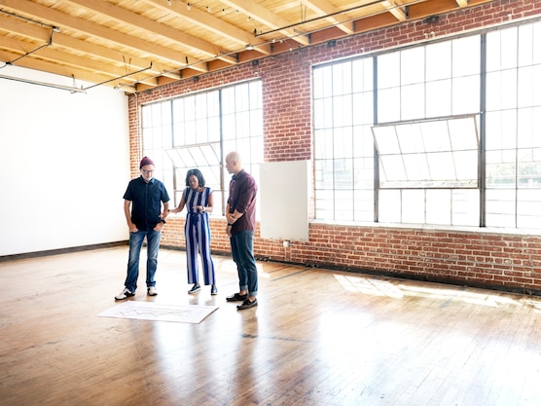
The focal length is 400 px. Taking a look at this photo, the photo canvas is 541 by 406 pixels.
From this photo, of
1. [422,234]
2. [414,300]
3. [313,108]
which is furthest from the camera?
[313,108]

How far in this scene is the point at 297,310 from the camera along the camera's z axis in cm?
433

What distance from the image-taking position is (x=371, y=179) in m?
6.16

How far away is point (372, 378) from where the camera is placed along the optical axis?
276 centimetres

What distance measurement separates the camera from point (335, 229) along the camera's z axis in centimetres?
636

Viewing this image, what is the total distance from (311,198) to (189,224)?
245 centimetres

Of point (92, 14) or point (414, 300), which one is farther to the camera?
point (92, 14)

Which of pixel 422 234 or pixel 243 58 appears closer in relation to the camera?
pixel 422 234

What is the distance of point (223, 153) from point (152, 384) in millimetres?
5757

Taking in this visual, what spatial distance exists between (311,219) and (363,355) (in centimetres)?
371

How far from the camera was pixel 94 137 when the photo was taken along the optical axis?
362 inches

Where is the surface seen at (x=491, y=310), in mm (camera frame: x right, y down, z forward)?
(2337, 1129, 4229)

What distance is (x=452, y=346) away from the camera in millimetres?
3294

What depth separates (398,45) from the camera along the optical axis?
576 cm

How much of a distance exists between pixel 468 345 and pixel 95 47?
7.17 meters

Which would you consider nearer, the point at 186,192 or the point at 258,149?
the point at 186,192

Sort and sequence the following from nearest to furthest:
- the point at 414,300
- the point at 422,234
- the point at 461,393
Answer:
the point at 461,393, the point at 414,300, the point at 422,234

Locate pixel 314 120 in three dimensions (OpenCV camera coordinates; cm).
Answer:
(74, -138, 671)

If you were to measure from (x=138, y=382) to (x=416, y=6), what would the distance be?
5.48 m

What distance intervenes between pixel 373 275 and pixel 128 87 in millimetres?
7070

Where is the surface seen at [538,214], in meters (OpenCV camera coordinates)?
(3.31, 0.14, 4.94)

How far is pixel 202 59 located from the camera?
7.30 meters

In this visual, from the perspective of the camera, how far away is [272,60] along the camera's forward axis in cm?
702
